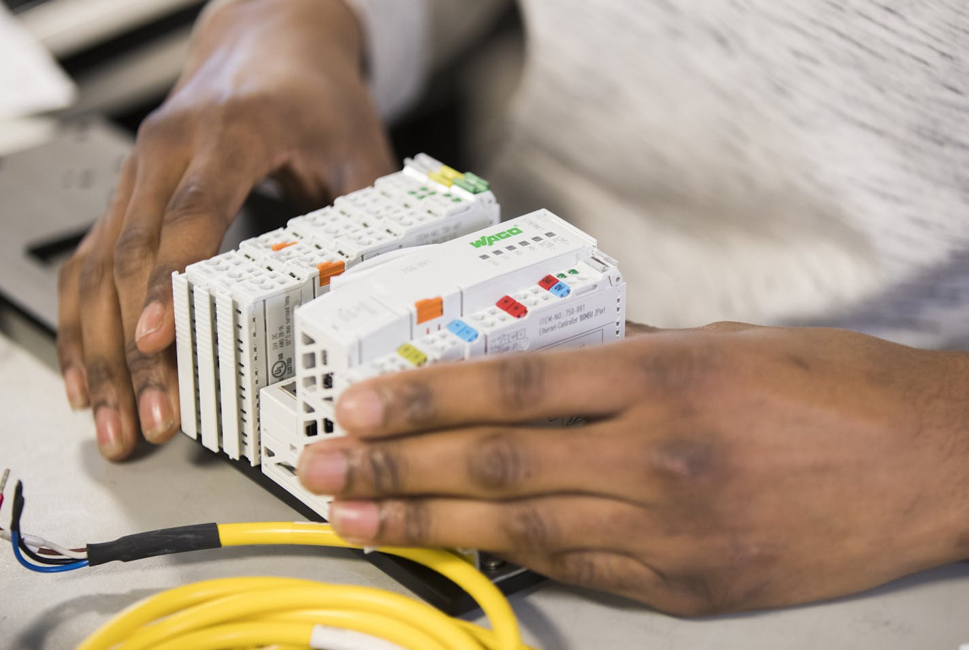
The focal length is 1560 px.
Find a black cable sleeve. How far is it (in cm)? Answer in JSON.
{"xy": [155, 544], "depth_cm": 40.2}
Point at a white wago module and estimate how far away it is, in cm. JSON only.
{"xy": [440, 320], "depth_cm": 38.1}
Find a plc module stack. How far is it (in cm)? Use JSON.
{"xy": [378, 320], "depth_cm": 37.2}
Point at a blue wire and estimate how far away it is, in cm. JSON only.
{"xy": [38, 567], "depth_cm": 40.1}
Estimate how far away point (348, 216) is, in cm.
43.6
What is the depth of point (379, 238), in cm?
41.9
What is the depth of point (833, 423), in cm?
37.5
